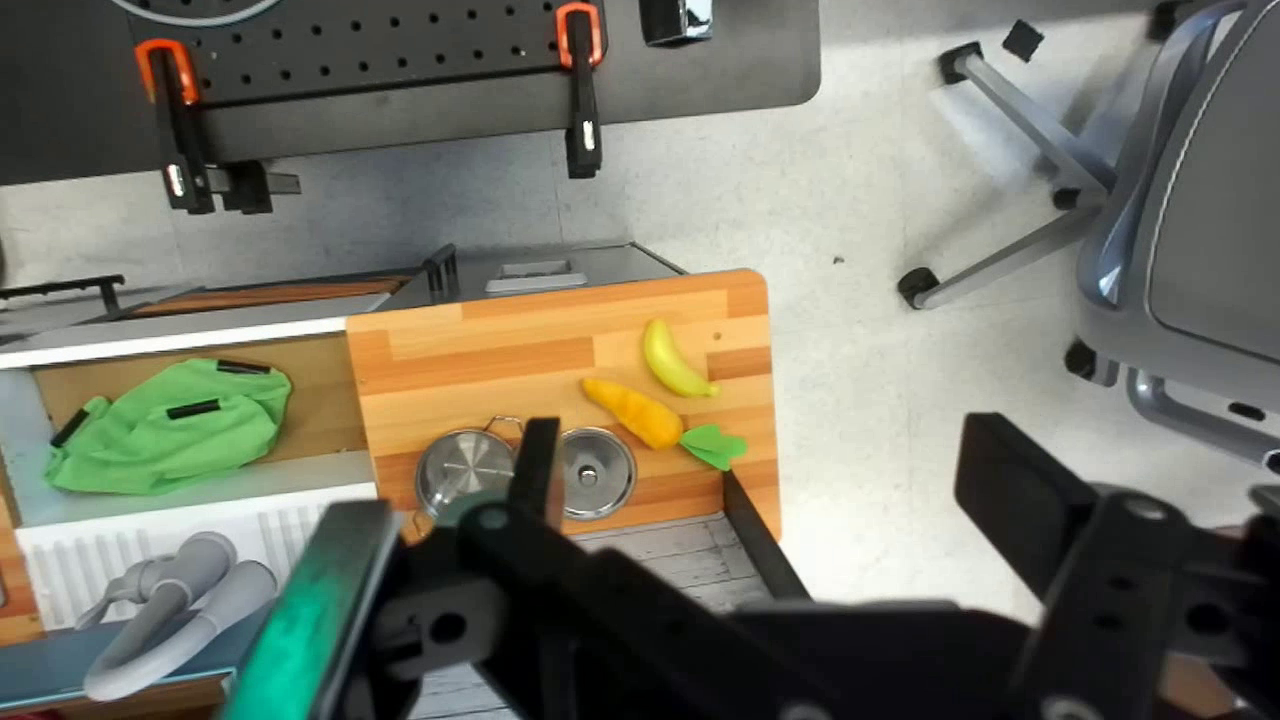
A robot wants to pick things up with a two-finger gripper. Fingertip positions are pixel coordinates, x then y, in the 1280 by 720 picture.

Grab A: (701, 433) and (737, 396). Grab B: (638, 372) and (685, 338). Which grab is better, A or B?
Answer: B

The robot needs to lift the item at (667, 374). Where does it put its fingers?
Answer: [[655, 388], [692, 353]]

